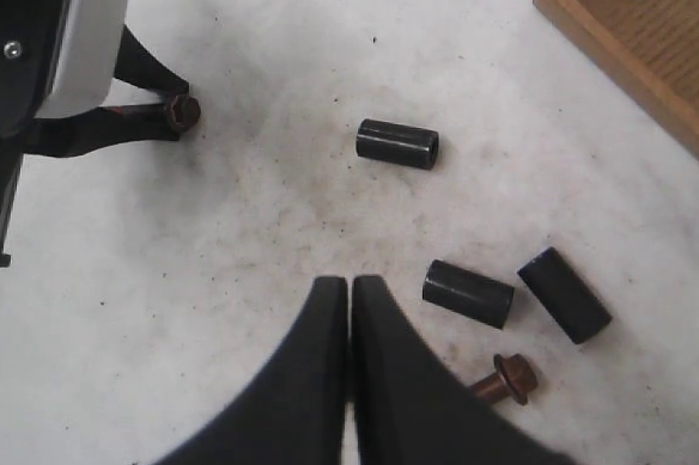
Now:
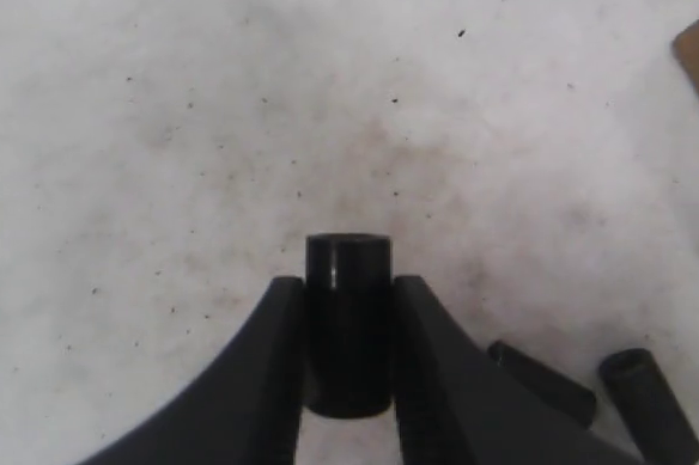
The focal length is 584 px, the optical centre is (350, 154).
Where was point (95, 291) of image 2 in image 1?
[164, 277]
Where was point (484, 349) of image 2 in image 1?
[432, 271]
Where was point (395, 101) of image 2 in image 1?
[336, 100]
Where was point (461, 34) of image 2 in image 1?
[374, 40]
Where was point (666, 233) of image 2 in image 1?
[559, 152]
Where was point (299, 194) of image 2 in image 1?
[283, 182]
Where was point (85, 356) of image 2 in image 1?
[164, 323]
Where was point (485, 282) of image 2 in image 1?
[424, 219]
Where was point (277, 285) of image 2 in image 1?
on the gripper
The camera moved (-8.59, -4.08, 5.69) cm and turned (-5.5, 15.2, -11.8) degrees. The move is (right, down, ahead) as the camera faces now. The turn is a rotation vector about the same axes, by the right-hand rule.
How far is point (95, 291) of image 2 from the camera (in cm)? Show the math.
Match in image 1: (164, 277)
Lens distortion: small
With the camera's turn undone = (164, 277) rotated by (5.5, -15.2, 11.8) degrees = (-42, 170)
Disparity in x = -42 - 95 = -137 px
Pixels from centre = -42 - 350 = -392 px
Depth = (focal length * move right - pixels from centre * move ahead) / disparity = (584 * (-8.59) - (-392) * 5.69) / (-137) = (-5016.56 - (-2230.48)) / (-137) = -2786.08 / (-137) = 20.3 cm
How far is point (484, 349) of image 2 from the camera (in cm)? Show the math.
Match in image 1: (432, 271)
Lens distortion: small
With the camera's turn undone = (432, 271) rotated by (5.5, -15.2, 11.8) degrees = (257, 212)
Disparity in x = 257 - 484 = -227 px
Pixels from centre = 257 - 350 = -93 px
Depth = (focal length * move right - pixels from centre * move ahead) / disparity = (584 * (-8.59) - (-93) * 5.69) / (-227) = (-5016.56 - (-529.17)) / (-227) = -4487.39 / (-227) = 19.8 cm
